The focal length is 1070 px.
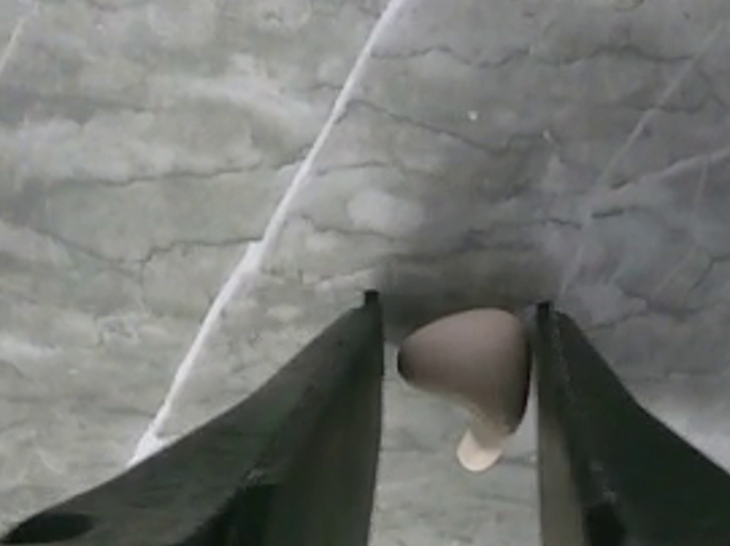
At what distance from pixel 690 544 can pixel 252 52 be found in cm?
8.7

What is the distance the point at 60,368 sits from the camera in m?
0.17

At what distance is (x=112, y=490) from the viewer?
89mm

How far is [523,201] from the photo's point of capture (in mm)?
141

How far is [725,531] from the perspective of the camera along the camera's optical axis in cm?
7.3

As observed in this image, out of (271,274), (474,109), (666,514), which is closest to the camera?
(666,514)

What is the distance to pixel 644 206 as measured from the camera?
0.14m

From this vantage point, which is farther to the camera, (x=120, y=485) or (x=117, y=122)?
(x=117, y=122)

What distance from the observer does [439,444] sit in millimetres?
168

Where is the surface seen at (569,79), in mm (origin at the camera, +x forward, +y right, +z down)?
(129, 25, -24)

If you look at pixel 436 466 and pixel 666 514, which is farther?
pixel 436 466

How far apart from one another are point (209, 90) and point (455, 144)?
0.106 ft

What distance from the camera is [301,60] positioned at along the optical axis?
134 millimetres

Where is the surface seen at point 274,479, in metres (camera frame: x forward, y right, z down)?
(0.089, -0.007, 0.017)

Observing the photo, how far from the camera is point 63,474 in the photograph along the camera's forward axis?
0.18 meters

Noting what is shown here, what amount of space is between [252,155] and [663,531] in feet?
0.28

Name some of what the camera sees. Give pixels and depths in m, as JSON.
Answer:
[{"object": "beige earbud", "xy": [466, 366], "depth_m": 0.150}]

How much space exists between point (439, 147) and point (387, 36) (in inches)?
0.65
